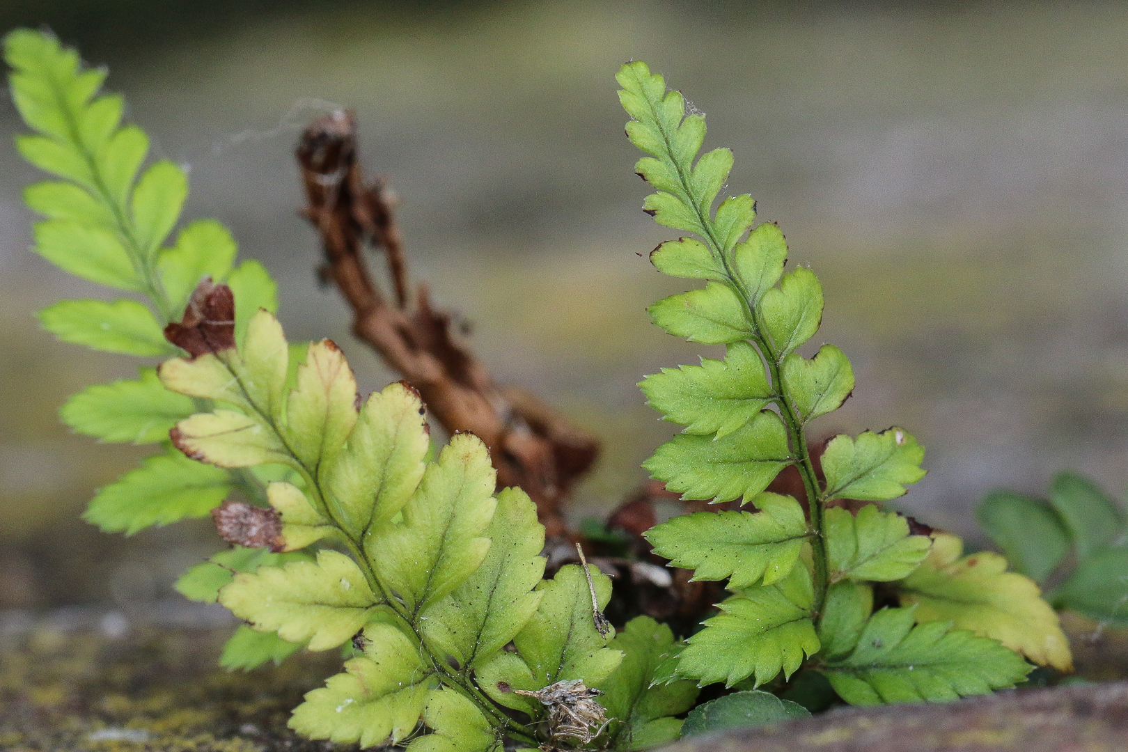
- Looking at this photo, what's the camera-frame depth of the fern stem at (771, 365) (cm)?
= 12.7
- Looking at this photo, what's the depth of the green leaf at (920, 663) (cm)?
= 12.9
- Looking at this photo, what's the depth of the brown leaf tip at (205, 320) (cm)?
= 12.3
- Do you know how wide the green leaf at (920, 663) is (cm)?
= 1.0
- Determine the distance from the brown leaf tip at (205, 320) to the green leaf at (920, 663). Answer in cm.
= 8.4
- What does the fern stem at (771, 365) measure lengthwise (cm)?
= 6.0
